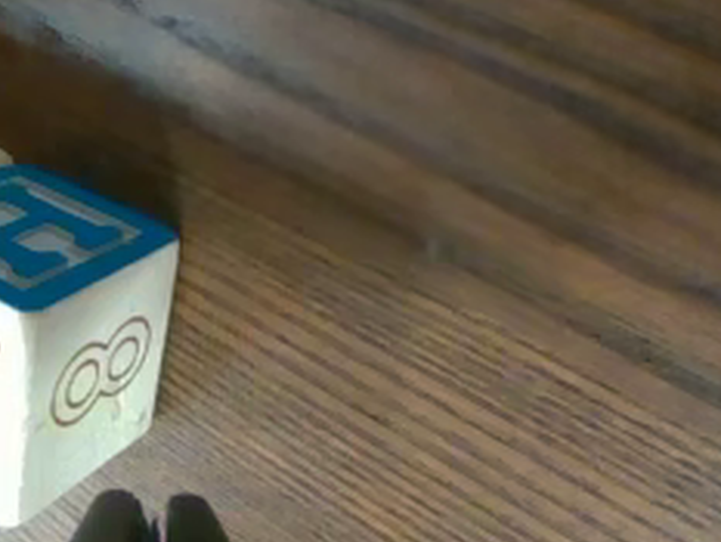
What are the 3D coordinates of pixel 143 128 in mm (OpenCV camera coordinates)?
(-28, -18, 127)

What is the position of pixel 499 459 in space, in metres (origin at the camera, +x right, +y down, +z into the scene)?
(0.015, 0.021, 0.121)

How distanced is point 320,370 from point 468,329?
2.0cm

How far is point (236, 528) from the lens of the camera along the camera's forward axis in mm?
142

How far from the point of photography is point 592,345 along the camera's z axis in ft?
0.366

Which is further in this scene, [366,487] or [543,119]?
[366,487]

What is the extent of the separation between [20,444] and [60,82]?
5.0 cm

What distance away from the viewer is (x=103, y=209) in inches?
5.07

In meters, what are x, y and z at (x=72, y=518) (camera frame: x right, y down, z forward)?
(-0.046, 0.039, 0.158)

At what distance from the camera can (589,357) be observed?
0.112m

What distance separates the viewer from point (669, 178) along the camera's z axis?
0.337ft

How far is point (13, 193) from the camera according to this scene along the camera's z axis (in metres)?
0.126

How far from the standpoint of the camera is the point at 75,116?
13.1cm

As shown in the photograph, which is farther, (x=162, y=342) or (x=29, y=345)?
(x=162, y=342)

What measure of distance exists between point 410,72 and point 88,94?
4.6cm

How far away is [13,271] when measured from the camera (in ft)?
0.360

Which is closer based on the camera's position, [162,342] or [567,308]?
[567,308]

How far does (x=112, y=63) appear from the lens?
0.126 m

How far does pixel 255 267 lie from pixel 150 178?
0.018 meters
